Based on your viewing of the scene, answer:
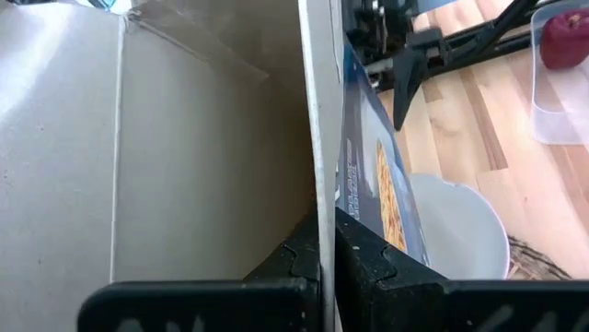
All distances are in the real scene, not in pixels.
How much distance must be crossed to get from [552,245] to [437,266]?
0.459 ft

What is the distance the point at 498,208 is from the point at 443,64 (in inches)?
8.66

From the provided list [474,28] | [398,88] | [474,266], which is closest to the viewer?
[398,88]

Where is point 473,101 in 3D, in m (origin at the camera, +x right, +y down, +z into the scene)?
(0.304, -0.116, 0.511)

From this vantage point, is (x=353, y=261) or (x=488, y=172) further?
(x=488, y=172)

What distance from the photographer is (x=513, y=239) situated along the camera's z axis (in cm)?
38.3

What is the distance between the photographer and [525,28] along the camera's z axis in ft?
1.628

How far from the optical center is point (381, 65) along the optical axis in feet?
1.178

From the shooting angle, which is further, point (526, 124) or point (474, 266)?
point (526, 124)

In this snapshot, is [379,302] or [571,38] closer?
[379,302]

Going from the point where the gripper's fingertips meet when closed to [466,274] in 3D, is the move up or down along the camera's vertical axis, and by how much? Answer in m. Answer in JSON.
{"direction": "down", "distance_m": 0.113}

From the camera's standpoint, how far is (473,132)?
485 millimetres

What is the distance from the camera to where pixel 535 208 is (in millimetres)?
395

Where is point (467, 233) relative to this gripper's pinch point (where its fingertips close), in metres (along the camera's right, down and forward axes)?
(0.208, 0.063, 0.268)

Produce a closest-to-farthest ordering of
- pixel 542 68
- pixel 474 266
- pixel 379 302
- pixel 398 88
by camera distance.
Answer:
pixel 379 302 → pixel 398 88 → pixel 474 266 → pixel 542 68

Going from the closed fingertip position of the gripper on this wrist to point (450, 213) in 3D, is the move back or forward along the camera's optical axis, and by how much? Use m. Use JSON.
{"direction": "forward", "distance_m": 0.284}

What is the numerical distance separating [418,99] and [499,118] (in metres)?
0.141

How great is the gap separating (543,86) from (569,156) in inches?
5.06

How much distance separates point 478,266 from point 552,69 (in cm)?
34.1

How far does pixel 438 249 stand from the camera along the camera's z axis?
1.312 ft

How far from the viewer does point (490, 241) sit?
1.100ft

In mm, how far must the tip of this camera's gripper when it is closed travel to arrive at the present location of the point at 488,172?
434

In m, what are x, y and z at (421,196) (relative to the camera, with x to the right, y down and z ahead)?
(0.169, 0.038, 0.407)

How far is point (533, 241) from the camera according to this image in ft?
1.243

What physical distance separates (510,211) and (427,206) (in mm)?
114

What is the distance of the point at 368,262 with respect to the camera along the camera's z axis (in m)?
0.066

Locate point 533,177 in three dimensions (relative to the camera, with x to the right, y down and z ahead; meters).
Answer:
(0.331, 0.011, 0.414)
